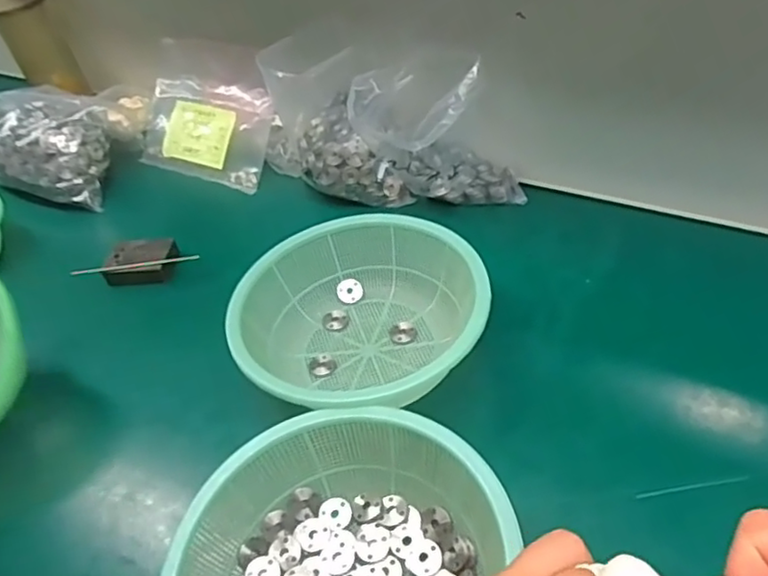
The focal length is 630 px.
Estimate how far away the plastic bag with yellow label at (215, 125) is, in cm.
71.8
